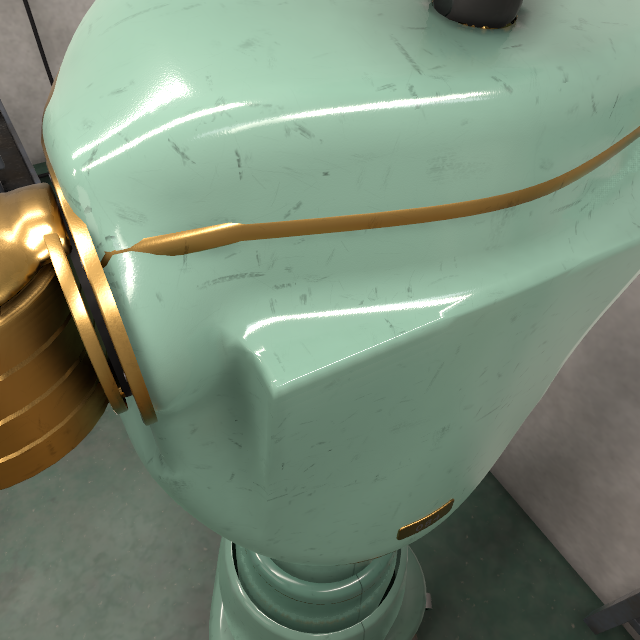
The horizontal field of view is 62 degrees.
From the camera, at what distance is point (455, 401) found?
333 millimetres

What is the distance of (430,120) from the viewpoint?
0.19 metres

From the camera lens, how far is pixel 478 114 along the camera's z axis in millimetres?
199

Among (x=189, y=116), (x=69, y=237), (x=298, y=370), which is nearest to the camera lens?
(x=189, y=116)

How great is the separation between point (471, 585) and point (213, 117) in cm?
146.4

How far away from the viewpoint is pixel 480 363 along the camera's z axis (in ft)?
1.02

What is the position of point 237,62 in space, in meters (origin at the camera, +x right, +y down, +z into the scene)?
(-0.030, -0.092, 0.189)

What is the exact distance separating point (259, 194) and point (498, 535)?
1494mm

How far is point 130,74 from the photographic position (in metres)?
0.19

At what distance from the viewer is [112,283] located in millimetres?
191

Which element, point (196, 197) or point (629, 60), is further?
point (629, 60)

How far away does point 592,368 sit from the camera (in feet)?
3.58

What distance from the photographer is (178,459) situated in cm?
30.0

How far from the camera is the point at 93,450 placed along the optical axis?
1.54 meters

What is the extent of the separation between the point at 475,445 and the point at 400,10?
31.0 centimetres

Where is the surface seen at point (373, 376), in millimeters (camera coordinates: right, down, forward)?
(26, 28, 260)

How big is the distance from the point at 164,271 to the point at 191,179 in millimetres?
36

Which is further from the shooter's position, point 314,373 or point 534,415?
point 534,415

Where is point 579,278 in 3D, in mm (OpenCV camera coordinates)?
(146, -23, 297)

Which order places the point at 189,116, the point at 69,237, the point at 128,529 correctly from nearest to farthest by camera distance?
the point at 189,116, the point at 69,237, the point at 128,529

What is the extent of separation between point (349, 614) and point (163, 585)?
717 mm

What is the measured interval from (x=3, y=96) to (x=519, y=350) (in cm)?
248.2

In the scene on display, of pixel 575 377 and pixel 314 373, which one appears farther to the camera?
pixel 575 377
